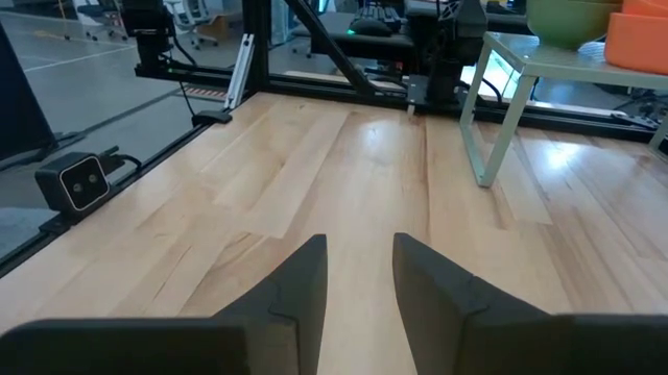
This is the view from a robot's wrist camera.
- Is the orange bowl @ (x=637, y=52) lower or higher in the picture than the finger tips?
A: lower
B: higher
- B
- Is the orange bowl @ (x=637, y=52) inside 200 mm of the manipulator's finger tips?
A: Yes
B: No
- B
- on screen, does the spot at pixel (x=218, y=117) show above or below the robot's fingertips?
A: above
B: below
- A
